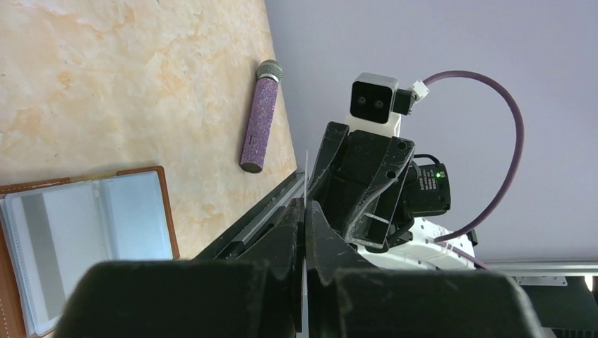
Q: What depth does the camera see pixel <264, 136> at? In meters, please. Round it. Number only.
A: 0.52
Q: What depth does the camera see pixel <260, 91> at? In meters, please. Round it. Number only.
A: 0.55
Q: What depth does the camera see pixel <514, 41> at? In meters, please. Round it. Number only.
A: 0.61
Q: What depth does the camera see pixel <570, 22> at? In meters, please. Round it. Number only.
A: 0.58
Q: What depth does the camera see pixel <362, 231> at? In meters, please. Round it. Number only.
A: 0.25
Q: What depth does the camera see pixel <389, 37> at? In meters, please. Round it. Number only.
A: 0.68
